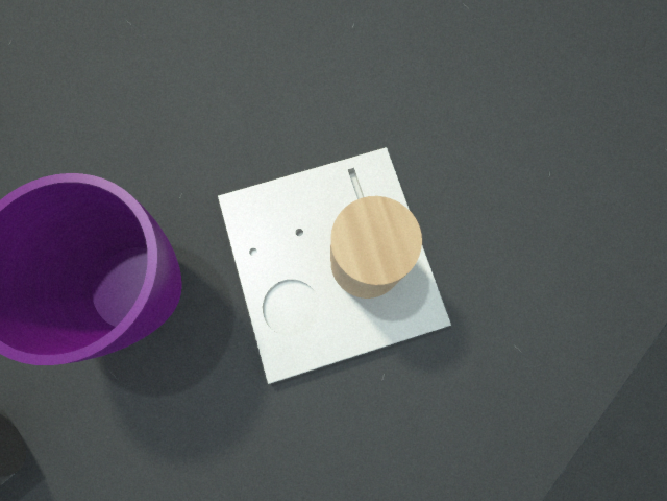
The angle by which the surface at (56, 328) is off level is 79°.
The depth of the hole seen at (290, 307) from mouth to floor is 4 mm.
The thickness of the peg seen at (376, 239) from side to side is 47 mm.
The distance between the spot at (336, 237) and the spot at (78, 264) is 167 mm.
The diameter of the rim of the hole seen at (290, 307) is 36 mm.
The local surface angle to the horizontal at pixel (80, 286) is 73°.
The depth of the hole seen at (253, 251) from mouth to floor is 4 mm.
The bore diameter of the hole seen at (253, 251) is 5 mm.
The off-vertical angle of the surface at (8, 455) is 0°.
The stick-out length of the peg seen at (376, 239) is 62 mm.
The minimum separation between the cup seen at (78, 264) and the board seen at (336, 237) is 34 mm.
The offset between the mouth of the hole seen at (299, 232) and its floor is 6 mm.
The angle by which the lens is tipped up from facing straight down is 13°.
